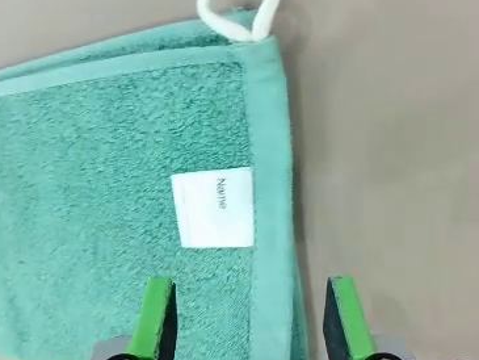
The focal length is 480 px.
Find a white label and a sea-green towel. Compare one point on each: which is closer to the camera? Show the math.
White label: pixel (213, 200), depth ≈ 19.2 cm
Sea-green towel: pixel (17, 193), depth ≈ 23.7 cm
Comparison: 19.2 < 23.7
Answer: white label
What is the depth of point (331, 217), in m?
0.185
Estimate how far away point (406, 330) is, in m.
0.186
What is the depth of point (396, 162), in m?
0.170
